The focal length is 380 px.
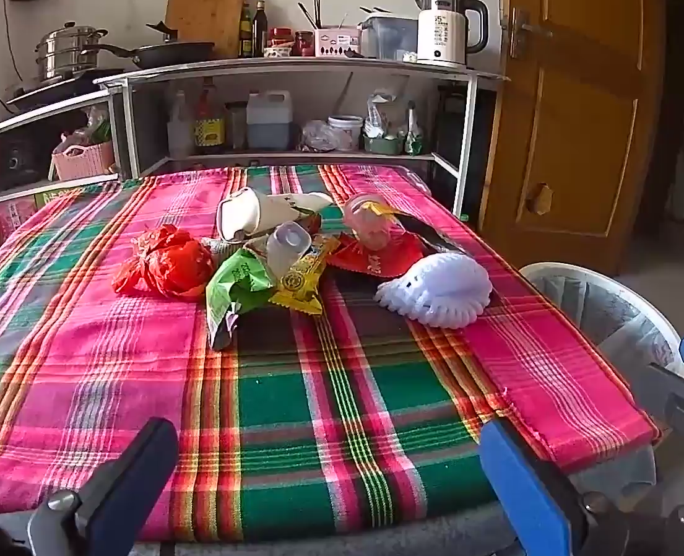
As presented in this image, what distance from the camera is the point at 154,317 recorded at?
249mm

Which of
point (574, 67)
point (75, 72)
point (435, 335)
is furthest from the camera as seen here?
point (574, 67)

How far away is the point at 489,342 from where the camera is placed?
0.24 meters

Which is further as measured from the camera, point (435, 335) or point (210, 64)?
point (210, 64)

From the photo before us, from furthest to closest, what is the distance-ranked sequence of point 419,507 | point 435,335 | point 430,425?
point 435,335 > point 430,425 > point 419,507

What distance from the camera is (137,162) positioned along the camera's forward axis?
1.01 meters

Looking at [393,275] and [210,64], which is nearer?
[393,275]

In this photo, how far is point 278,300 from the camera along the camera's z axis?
0.786 ft

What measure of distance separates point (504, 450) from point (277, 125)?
1.34m

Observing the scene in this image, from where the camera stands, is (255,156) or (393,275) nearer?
(393,275)

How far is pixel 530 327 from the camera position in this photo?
26.1 centimetres

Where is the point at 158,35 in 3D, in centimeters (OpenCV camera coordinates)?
(-70.3, -98.3, 115.9)

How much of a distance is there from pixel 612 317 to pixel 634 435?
1.118 ft

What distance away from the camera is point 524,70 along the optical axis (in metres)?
1.00

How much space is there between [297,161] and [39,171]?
0.97 m

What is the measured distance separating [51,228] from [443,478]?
527mm

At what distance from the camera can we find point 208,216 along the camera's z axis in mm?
422

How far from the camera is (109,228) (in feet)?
1.29

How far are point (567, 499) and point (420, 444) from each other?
0.11m

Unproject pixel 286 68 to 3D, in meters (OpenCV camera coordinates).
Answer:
(-0.156, -0.620, 0.994)

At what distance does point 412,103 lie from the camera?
52.04 inches

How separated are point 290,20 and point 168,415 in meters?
1.48

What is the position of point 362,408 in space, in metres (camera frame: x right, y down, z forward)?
(0.011, 0.068, 0.191)
